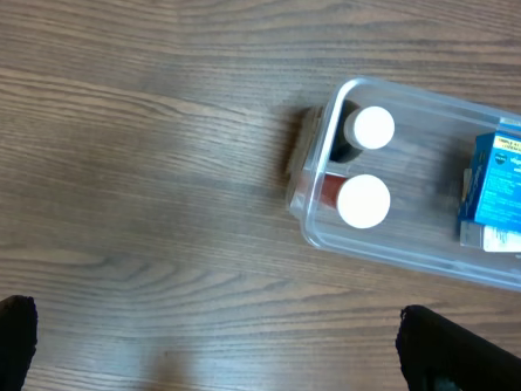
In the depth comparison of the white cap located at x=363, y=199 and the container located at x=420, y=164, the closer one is the white cap.
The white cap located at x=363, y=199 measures 3.5 centimetres across.
